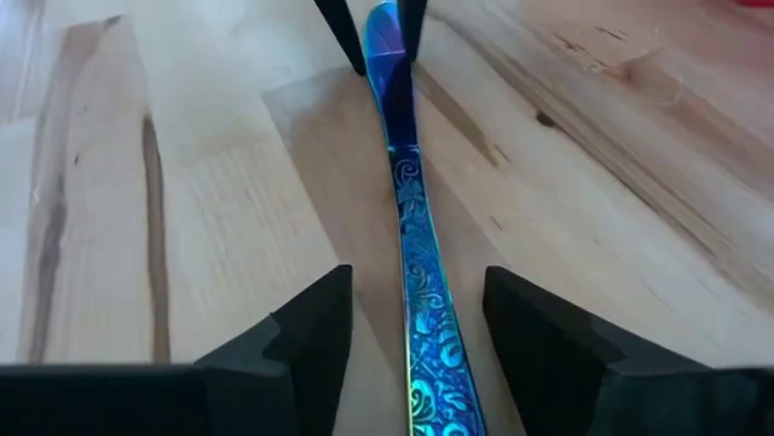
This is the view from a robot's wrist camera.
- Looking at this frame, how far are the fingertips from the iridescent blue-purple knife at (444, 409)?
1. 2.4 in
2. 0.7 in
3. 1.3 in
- 3
